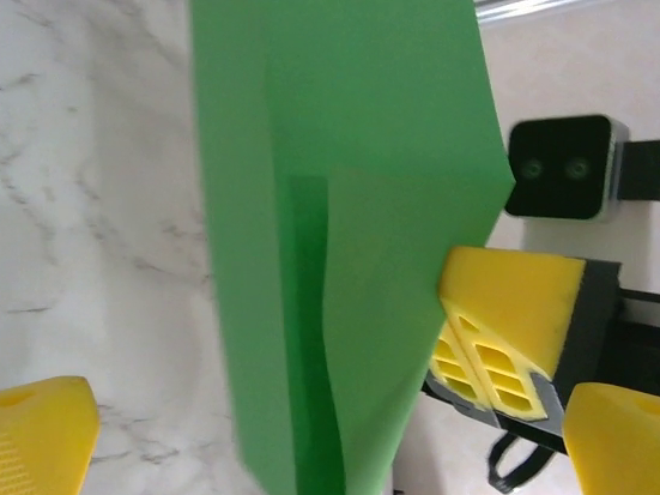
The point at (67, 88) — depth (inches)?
8.6 in, roughly.
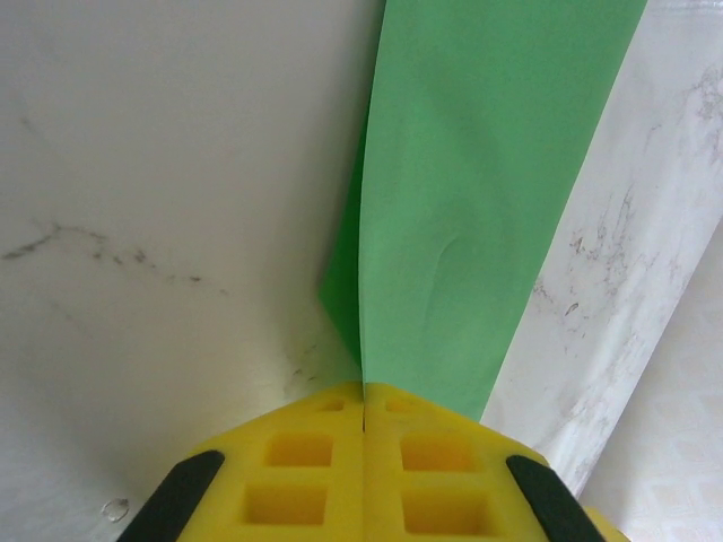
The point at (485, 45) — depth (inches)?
3.6 in, roughly.
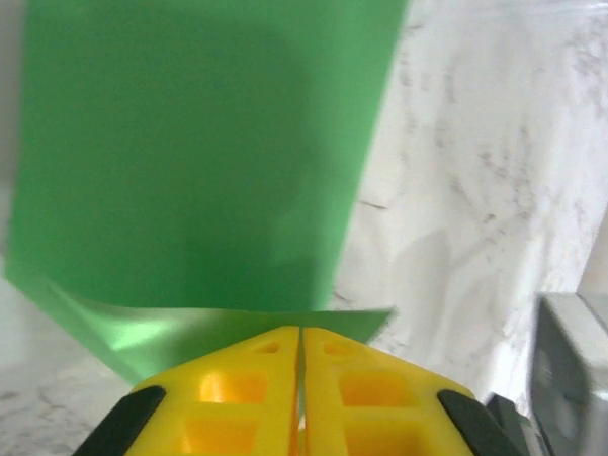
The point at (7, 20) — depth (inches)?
2.5 in, roughly.
